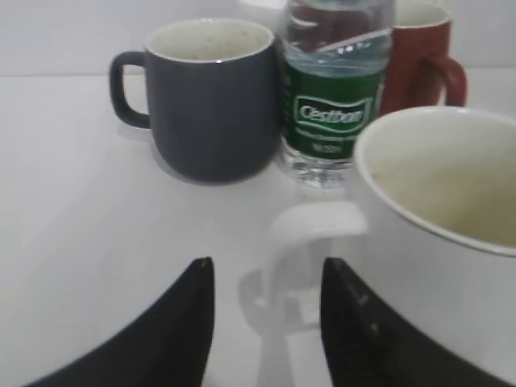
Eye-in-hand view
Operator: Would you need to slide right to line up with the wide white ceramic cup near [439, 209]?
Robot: Yes
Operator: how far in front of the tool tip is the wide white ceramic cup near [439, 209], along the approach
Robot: 0.071 m along the approach axis.
